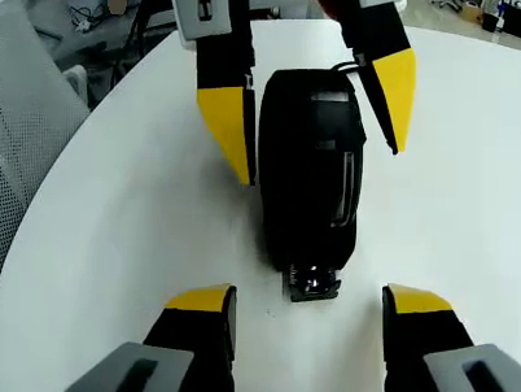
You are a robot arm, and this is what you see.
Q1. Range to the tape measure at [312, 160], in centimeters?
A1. The tape measure at [312, 160] has a depth from the camera of 10.7 centimeters.

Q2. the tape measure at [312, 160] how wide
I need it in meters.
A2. To fit around the tape measure at [312, 160], the fingers should spread 0.045 meters.

